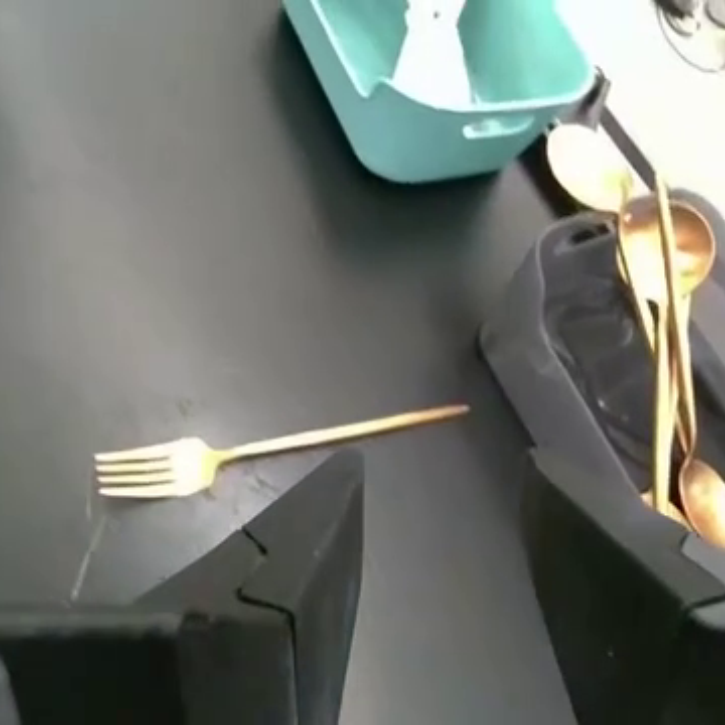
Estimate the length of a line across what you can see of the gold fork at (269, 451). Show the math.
Real size: about 17.9 cm
Edges: (100, 483), (460, 416)
Size in pixels = sqrt((460 - 100)^2 + (483 - 416)^2) = 366 px
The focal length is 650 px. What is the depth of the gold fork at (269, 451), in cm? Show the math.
Distance = focal length * real size / size in pixels = 650 * 17.9 / 366 = 31.8 cm
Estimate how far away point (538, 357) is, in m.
0.32
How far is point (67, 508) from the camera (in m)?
0.27
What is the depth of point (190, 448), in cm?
29.6
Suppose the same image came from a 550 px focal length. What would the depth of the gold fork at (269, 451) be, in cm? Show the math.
Distance = focal length * real size / size in pixels = 550 * 17.9 / 366 = 26.9 cm
